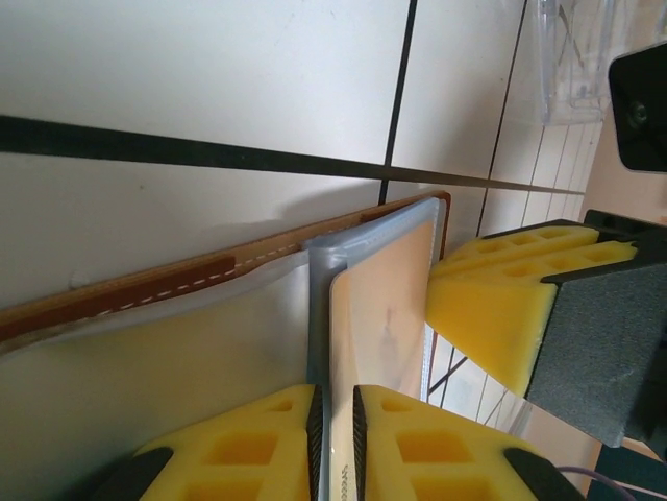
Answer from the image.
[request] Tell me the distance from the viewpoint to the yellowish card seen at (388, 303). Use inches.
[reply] 4.6 inches
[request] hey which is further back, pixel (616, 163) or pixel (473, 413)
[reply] pixel (616, 163)
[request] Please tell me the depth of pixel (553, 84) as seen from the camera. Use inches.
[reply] 9.9 inches
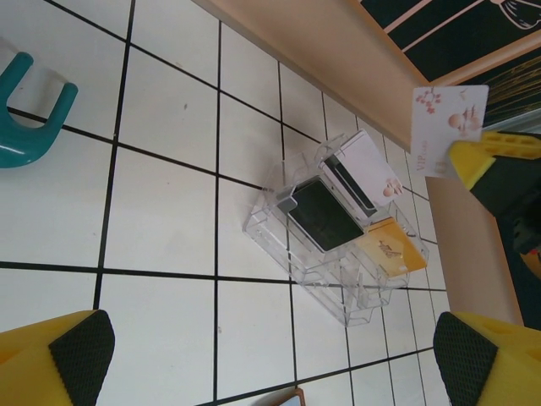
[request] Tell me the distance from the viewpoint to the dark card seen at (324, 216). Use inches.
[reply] 13.5 inches
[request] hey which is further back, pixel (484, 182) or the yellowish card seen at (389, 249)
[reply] the yellowish card seen at (389, 249)
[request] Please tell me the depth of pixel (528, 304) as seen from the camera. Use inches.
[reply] 25.6 inches
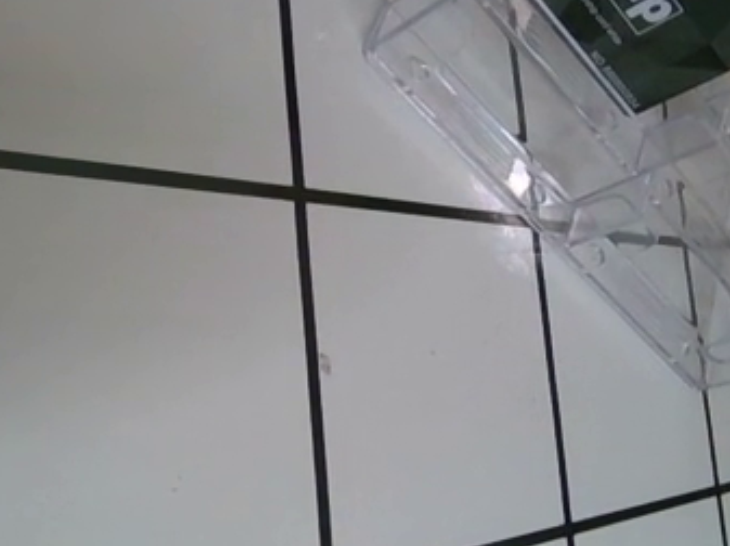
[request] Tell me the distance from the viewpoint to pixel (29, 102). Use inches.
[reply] 7.0 inches
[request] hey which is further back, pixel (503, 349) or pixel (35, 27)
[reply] pixel (503, 349)
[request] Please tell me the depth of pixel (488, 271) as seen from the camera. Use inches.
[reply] 10.7 inches
